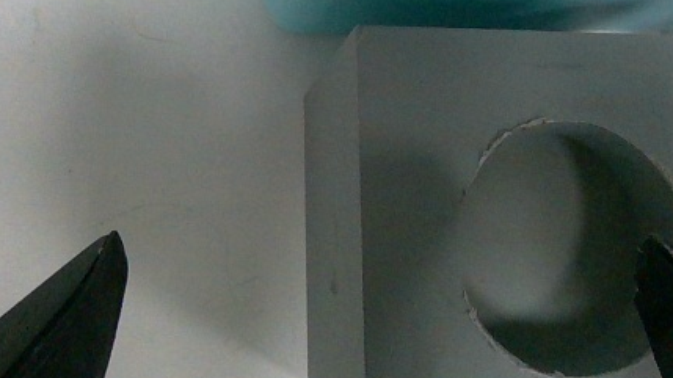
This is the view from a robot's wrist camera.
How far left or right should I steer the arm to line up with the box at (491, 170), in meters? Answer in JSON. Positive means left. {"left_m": -0.026}
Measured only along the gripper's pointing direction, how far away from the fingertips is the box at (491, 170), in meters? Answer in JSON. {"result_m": 0.022}
